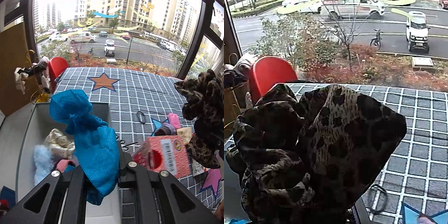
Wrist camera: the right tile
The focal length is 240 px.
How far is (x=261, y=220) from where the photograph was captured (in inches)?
3.62

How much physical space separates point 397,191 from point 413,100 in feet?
0.906

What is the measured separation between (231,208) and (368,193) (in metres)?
0.231

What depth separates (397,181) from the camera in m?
0.385

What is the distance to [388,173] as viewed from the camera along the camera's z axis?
1.320 feet

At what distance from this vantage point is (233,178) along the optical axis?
1.218 ft

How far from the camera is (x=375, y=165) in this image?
3.67 inches

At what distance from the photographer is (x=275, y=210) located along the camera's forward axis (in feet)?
0.302

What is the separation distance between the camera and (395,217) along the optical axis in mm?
329

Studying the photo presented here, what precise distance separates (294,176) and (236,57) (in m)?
1.291

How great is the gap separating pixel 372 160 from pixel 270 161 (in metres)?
0.042

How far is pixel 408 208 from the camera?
0.340 m

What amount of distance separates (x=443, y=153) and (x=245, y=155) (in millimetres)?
412

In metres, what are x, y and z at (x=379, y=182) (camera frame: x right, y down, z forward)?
(0.074, 0.115, 0.387)

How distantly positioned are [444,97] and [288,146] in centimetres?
56.3

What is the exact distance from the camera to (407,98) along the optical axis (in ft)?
1.924

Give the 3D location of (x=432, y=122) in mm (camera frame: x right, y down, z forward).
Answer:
(211, 19, 504)

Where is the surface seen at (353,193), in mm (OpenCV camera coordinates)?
(8, 34, 97)
